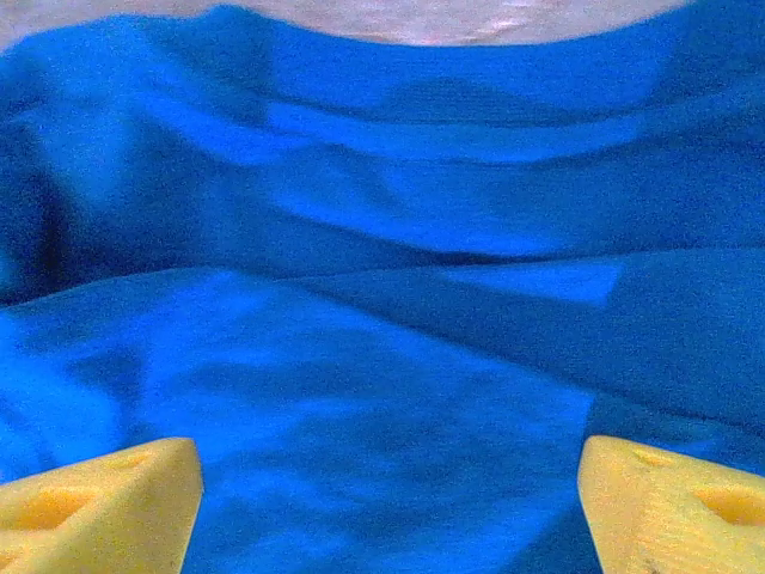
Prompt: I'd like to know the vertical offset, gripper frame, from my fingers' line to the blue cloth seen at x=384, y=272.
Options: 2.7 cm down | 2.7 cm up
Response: 2.7 cm up

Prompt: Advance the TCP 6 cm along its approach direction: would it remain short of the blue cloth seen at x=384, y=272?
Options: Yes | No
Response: No

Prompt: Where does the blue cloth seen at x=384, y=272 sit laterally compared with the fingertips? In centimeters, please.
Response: 0.1 cm left

